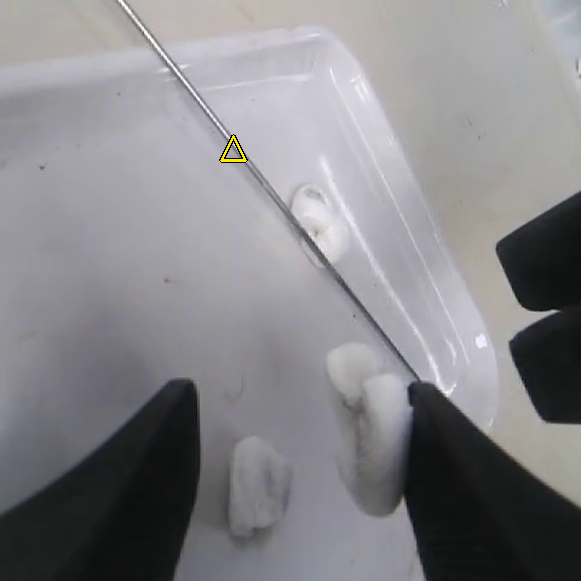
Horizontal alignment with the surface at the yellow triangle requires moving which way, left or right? left
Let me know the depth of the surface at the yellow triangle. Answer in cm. 20.2
